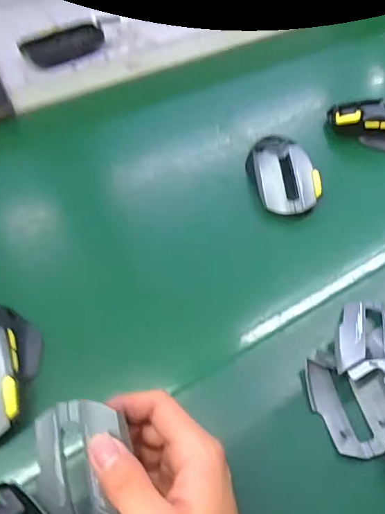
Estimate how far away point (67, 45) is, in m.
0.599
